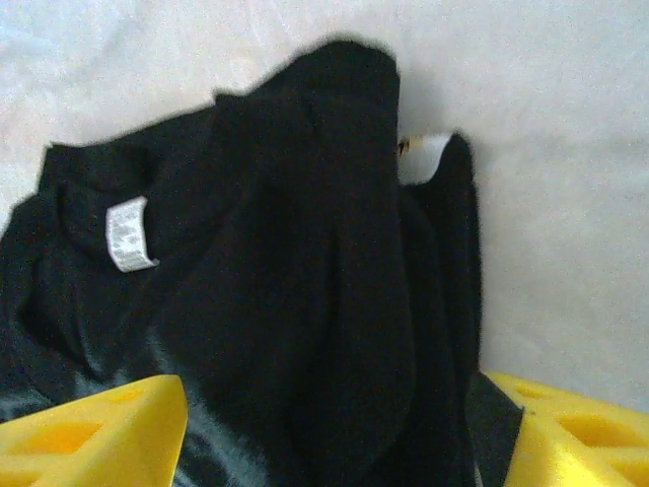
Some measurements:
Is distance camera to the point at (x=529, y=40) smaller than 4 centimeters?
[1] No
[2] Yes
[1]
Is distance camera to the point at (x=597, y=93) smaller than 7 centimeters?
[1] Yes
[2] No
[2]
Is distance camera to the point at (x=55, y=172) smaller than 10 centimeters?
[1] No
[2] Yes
[1]
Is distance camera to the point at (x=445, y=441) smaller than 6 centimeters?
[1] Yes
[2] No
[2]
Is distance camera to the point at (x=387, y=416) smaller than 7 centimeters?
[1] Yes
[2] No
[2]
